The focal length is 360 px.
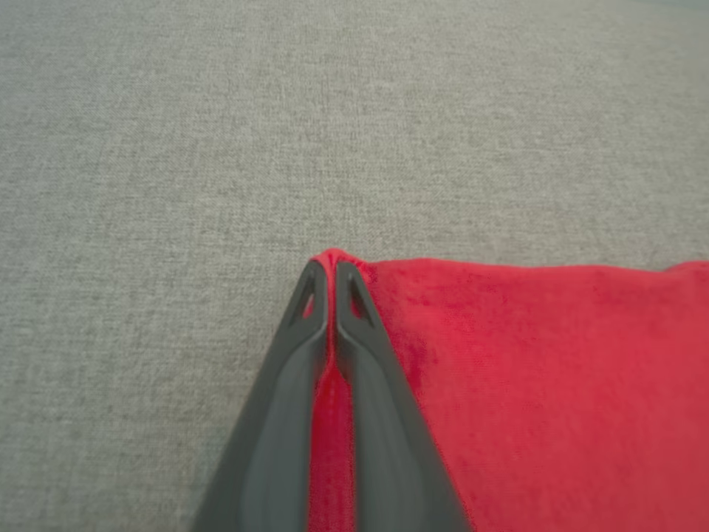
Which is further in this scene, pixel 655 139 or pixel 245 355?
pixel 655 139

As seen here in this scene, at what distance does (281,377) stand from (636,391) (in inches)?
4.01

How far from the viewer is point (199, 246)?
4.23 inches

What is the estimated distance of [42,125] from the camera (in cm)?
12.1

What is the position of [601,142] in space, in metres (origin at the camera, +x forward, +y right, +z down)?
(0.147, 0.098, -0.049)

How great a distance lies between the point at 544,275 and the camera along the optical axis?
0.12 meters

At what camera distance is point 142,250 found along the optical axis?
0.343ft

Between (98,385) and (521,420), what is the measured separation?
0.367 ft

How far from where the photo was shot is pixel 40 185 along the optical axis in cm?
11.0

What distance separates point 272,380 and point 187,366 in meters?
0.04

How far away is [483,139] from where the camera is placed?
140 millimetres

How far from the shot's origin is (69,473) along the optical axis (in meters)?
0.08

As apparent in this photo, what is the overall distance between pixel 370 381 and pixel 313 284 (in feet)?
0.10

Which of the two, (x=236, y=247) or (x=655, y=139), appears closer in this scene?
(x=236, y=247)

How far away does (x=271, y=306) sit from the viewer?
103 millimetres

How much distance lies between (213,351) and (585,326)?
0.354 feet

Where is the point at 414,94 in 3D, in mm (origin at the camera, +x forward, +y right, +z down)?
(147, 25, -71)

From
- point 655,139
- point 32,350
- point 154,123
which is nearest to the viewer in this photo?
point 32,350

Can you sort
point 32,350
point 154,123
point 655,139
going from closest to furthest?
point 32,350 → point 154,123 → point 655,139

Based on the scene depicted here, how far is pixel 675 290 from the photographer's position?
0.393 feet

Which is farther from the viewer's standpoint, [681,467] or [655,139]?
[655,139]

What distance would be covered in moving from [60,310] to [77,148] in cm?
6.2

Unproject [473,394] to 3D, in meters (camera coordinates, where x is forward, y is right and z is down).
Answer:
(0.100, 0.032, 0.034)
